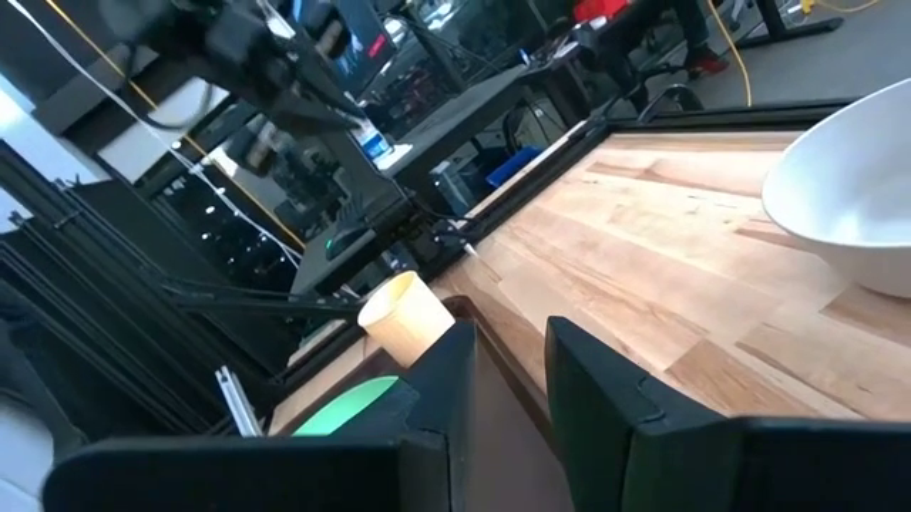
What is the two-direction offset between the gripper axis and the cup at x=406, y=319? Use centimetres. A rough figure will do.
7 cm to the left; 19 cm down
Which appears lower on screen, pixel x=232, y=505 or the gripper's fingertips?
pixel x=232, y=505
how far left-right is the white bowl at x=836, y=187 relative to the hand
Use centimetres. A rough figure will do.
25 cm to the right
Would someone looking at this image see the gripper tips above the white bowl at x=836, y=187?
no
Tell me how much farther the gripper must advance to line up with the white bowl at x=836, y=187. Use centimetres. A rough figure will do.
22 cm
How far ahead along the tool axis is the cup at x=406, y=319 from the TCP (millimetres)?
351 mm
